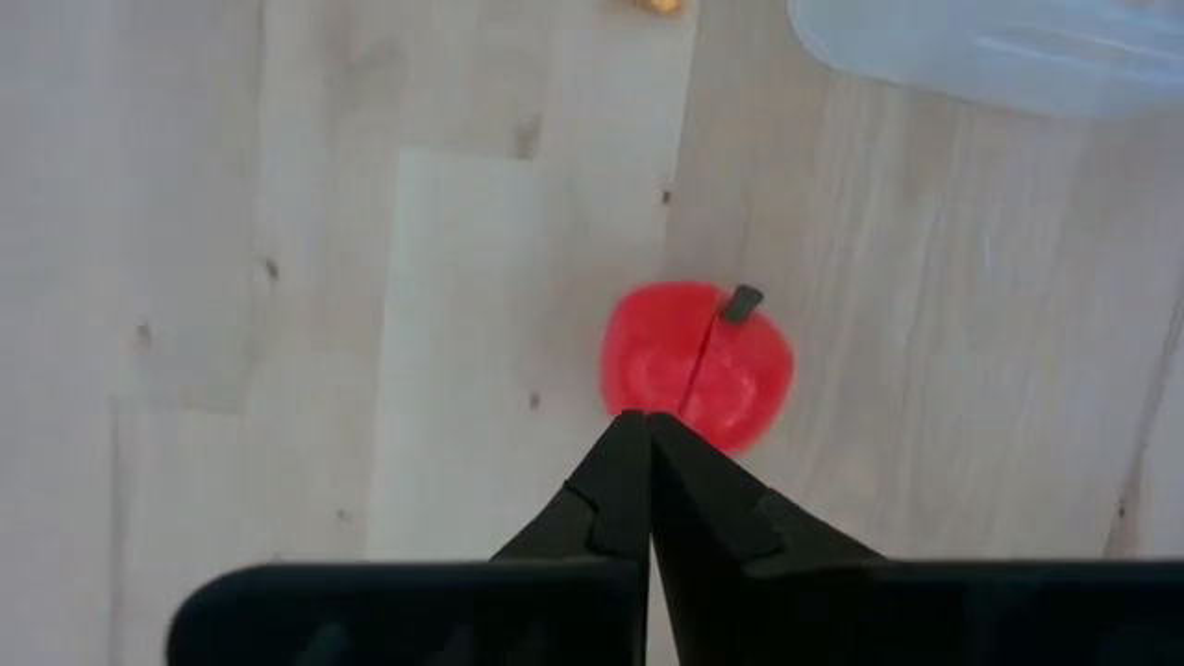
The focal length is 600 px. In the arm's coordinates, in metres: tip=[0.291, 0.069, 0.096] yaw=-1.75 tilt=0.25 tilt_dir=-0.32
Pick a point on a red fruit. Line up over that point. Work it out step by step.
Red fruit: pixel (698, 363)
Spot straight below the gripper: (626, 383)
Offset right in the picture ≈ 0.019 m
Offset up in the picture ≈ 0.006 m
Picture right, in the arm's axes = (cos(yaw), sin(yaw)) = (cos(-1.75), sin(-1.75)) = (-0.178, -0.984)
Picture up, in the arm's axes = (-sin(yaw), cos(yaw)) = (0.984, -0.178)
Move = offset right * picture right + offset up * picture up = 0.019 * (-0.178, -0.984) + 0.006 * (0.984, -0.178) = (0.003, -0.020) m
Goal = tip + move = (0.291, 0.069) + (0.003, -0.020) = (0.294, 0.049) m
Distance to move = sqrt(0.003^2 + (-0.020)^2) = 0.02022 m
Lined up before the move (within 0.02 m)? 0.02022 >= 0.02, so no
